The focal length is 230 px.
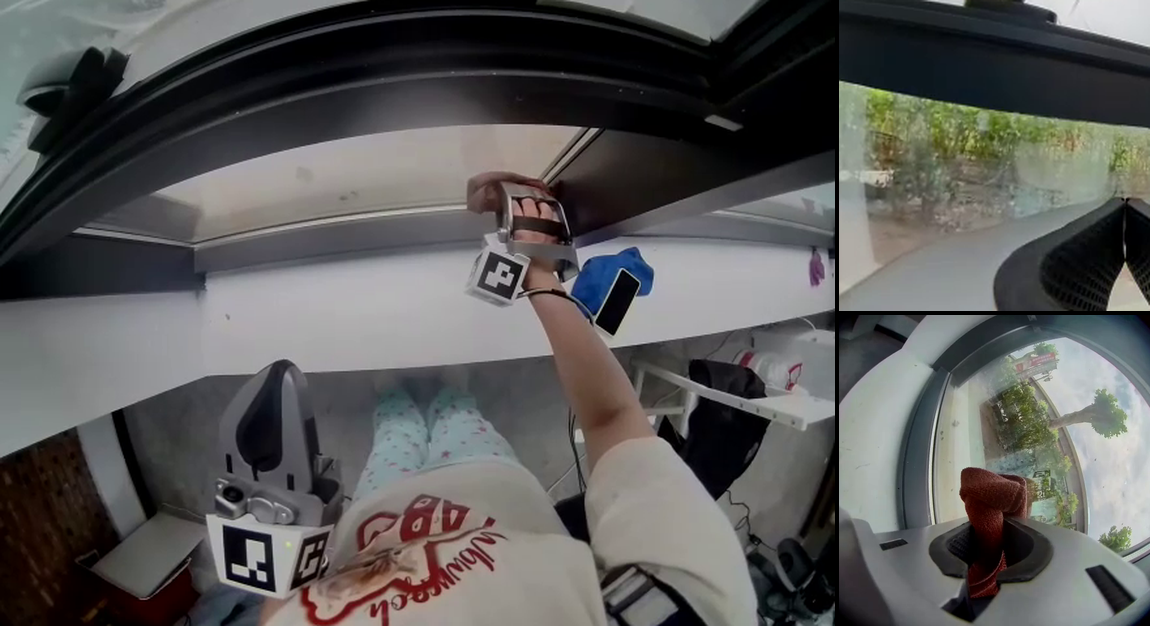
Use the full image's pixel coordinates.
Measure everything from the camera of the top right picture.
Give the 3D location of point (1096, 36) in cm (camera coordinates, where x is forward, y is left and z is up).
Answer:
(22.1, -10.7, 13.6)

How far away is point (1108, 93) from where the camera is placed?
230 millimetres

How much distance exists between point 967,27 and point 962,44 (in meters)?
0.019

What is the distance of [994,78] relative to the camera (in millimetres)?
249

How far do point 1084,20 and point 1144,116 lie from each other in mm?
165

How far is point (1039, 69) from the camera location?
0.237m

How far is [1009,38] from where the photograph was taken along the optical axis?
8.83 inches

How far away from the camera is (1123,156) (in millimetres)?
339

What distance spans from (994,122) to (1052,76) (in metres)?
0.139

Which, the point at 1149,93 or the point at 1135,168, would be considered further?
the point at 1135,168

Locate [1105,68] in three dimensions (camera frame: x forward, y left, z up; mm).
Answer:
(222, -118, 96)

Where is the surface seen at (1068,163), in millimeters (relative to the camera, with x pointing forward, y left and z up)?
(357, -110, -15)

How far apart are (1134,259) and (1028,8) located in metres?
0.274

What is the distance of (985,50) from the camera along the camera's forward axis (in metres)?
0.242

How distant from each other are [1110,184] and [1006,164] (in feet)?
0.557

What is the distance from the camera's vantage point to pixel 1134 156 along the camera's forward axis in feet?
1.102

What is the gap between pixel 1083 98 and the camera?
0.237 meters

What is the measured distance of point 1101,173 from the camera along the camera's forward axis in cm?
35.3

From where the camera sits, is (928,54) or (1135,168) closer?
(928,54)

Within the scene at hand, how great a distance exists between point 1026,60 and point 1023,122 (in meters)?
0.122
